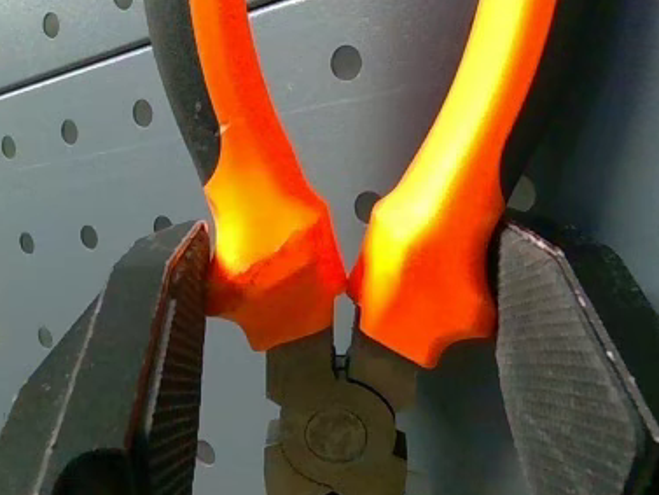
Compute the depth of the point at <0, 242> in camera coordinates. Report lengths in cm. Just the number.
17.4
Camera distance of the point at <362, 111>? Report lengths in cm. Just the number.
11.3
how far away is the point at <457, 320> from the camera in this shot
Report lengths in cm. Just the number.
9.4
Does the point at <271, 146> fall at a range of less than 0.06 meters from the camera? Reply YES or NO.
NO
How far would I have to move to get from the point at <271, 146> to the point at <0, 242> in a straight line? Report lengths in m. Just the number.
0.119
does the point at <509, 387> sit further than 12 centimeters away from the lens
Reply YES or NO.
NO
